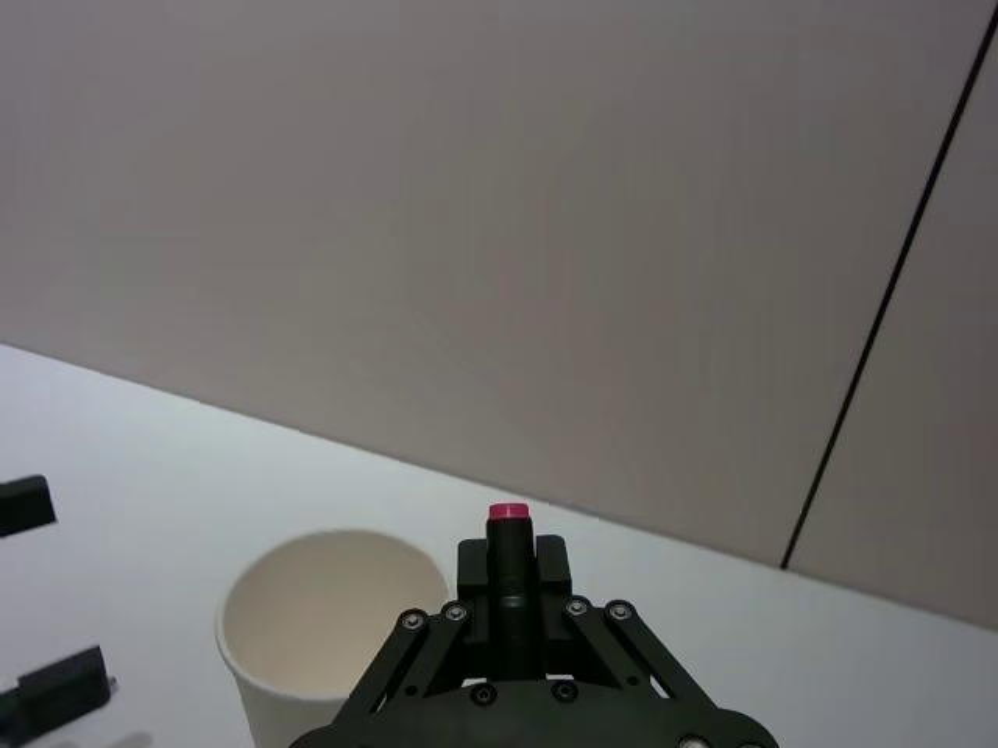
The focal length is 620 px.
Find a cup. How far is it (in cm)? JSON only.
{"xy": [306, 616], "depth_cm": 26.9}
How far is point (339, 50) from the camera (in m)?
0.393
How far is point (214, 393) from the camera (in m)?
0.564
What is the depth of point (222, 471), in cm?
48.9
